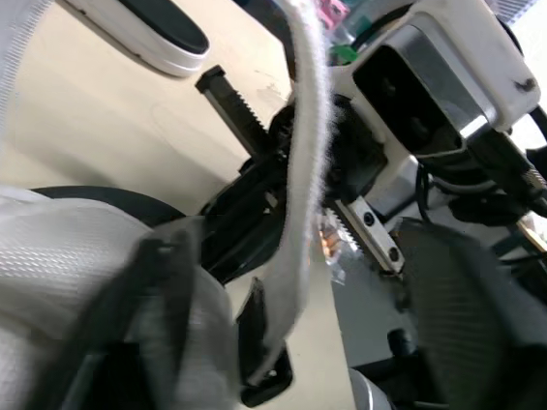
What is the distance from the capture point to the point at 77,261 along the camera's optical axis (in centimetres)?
8.4

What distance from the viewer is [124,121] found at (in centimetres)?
22.5

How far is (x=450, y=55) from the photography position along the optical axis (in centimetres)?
10.8

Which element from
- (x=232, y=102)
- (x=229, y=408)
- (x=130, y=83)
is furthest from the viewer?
(x=130, y=83)

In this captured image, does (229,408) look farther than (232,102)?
No

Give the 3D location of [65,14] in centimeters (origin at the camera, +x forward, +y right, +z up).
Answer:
(26.2, -14.8, 13.6)

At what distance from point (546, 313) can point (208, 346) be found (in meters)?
0.073

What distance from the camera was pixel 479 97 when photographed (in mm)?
108

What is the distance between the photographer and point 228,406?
0.321 feet

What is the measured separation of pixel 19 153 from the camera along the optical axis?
0.523 feet

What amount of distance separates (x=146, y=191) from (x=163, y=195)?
0.41 inches

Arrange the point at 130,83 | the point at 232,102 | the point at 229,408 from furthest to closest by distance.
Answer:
the point at 130,83 > the point at 232,102 > the point at 229,408

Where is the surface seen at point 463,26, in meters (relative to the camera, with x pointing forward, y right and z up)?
(0.105, 0.053, 0.049)

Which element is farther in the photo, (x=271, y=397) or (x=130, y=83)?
(x=130, y=83)

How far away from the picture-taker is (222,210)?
14.6cm

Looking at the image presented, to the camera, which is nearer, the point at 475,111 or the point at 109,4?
the point at 475,111

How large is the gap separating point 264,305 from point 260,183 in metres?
0.071

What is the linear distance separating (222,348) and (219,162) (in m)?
0.184

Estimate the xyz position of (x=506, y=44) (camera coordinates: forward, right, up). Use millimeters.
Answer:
(105, 65, 44)

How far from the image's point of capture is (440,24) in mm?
106

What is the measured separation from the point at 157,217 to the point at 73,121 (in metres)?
0.079

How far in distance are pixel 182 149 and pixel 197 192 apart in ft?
0.123

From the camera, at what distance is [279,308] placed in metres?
0.084
